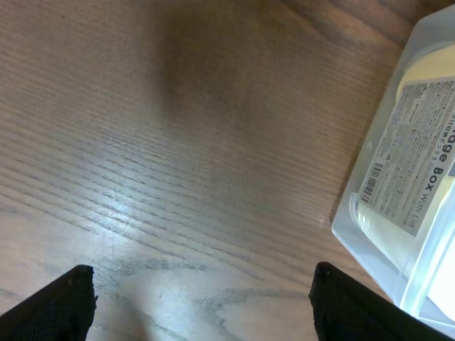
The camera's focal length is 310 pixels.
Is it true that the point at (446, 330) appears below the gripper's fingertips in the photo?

yes

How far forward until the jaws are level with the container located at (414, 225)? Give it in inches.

2.0 inches

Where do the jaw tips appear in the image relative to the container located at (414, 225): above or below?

below

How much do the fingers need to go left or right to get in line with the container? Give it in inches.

right: 4.1 inches

